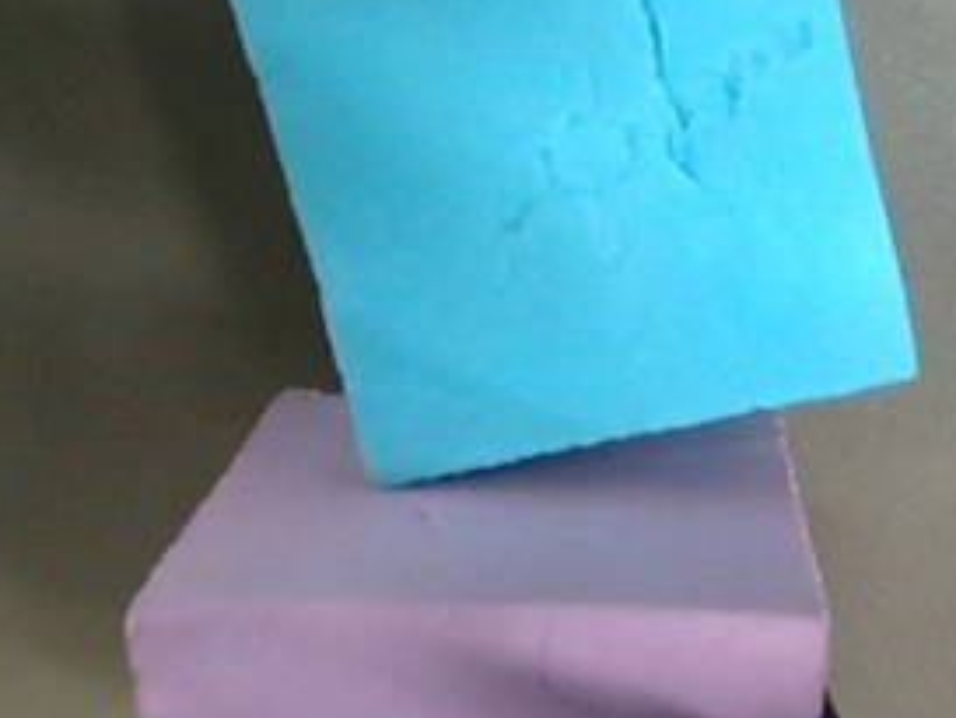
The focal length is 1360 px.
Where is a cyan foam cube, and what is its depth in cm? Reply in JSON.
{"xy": [555, 64], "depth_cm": 13.1}
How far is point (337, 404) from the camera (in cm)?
16.4
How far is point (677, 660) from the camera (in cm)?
11.3
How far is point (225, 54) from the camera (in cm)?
19.2
